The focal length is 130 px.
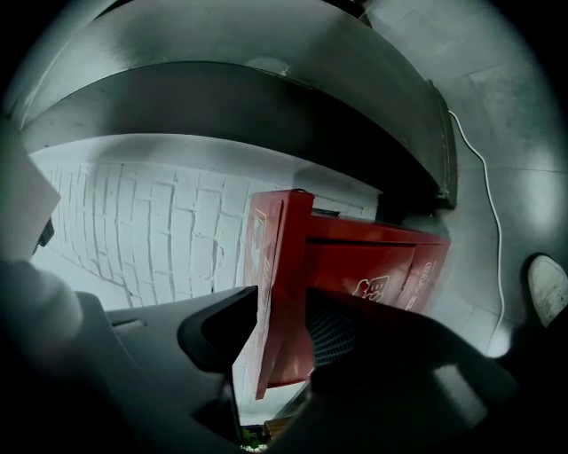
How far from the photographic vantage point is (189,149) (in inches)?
9.98

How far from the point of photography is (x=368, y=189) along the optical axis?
0.411 metres

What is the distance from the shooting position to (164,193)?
262 millimetres

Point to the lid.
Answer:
(280,293)

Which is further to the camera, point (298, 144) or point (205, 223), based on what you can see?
point (205, 223)

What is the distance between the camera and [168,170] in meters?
0.253

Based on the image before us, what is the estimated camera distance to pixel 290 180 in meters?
0.338

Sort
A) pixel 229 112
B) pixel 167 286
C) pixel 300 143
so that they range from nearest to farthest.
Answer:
pixel 229 112
pixel 300 143
pixel 167 286

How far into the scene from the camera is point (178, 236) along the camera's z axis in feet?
0.960

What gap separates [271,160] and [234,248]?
0.245 meters

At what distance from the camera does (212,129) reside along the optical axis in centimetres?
20.9

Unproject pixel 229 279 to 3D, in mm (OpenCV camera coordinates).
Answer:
(-159, 152, 353)

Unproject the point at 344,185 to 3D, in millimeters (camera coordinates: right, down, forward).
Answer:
(183, -125, 382)

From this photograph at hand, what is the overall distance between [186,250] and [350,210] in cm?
49.6

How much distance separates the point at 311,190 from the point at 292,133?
0.169 meters

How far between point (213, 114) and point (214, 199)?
0.616 ft

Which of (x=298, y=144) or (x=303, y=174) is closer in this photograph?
(x=298, y=144)

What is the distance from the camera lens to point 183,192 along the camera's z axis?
27.6 cm
